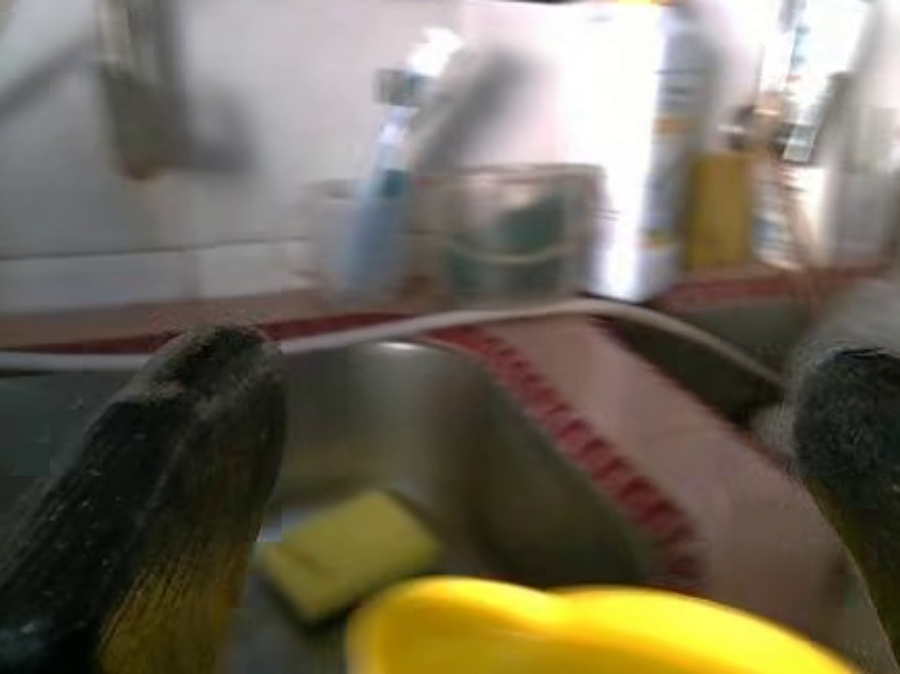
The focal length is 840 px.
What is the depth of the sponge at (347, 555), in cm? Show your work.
Actual size ≈ 9.9 cm
Edge pixels: (277, 589), (419, 521)
Apparent size = √((419 − 277)² + (589 − 521)²) = 157 px
Distance = focal length × actual size / apparent size = 840 × 9.9 / 157 = 53.0 cm
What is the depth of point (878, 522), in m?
0.084
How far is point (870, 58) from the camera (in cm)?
70.2
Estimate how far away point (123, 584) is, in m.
0.060
